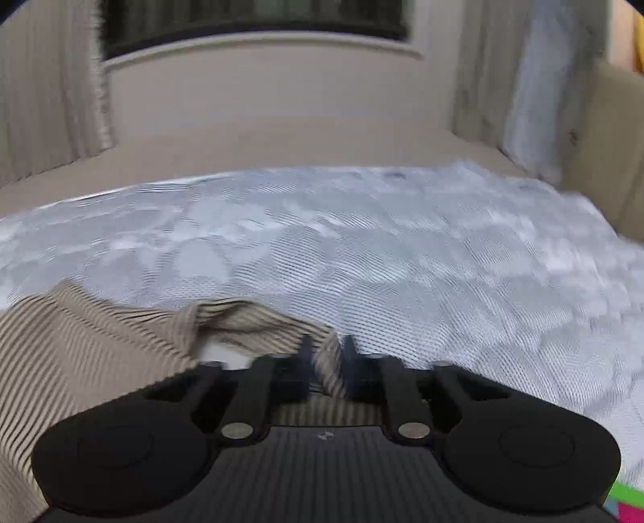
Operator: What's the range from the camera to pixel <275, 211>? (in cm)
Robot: 27.0 centimeters.
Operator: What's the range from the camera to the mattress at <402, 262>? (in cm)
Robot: 22.9 centimeters.
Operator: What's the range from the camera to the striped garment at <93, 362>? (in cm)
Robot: 12.1 centimeters.
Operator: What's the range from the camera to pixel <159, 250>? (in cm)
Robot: 22.7 centimeters.
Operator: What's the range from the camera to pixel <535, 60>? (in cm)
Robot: 73.8 centimeters.
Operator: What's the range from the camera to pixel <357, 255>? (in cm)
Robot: 23.1 centimeters.
